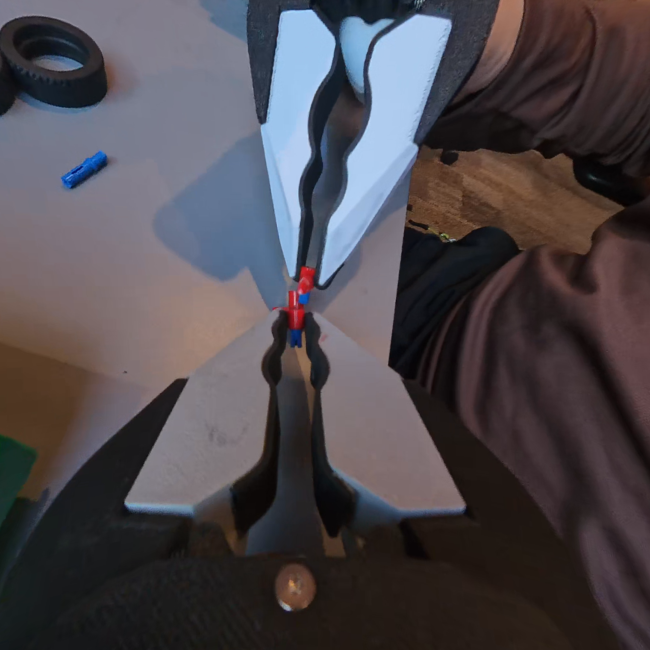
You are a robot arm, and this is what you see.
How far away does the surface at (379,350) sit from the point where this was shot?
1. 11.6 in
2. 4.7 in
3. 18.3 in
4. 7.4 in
4
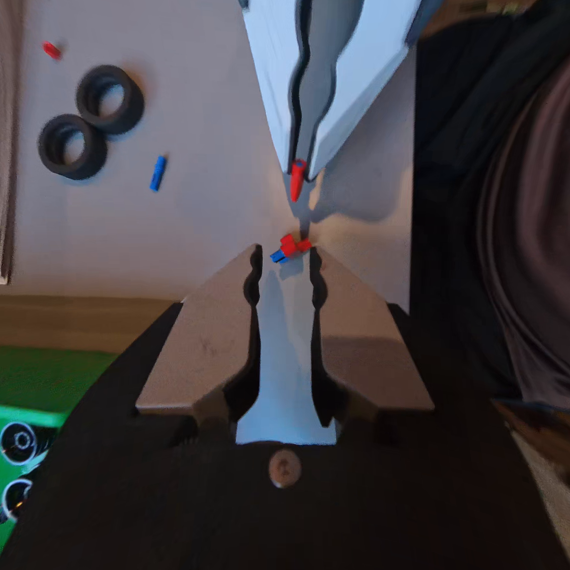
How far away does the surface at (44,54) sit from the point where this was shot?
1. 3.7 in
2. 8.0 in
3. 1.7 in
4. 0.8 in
2
